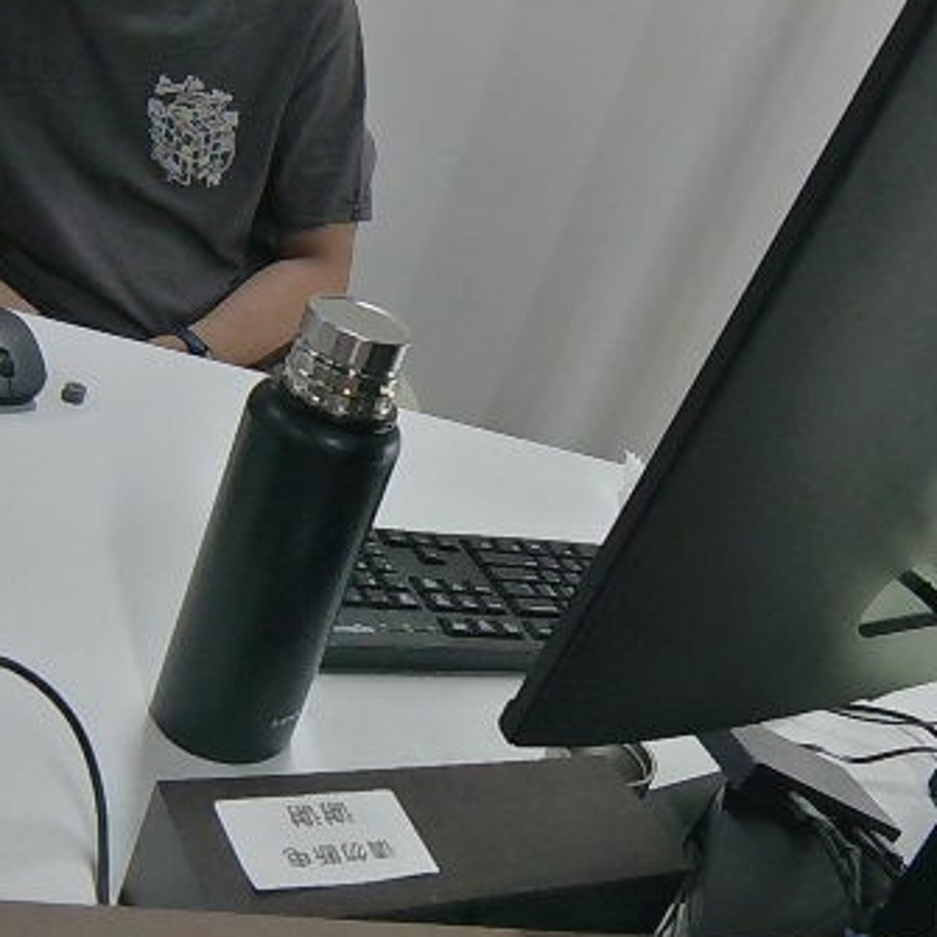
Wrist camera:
Operator: At a 2 in opening, is the black bottle too wide for the gripper fingers? True or false?
Robot: True
Operator: For horizontal centring in the photo, must the black bottle travel left or right?
Robot: Right
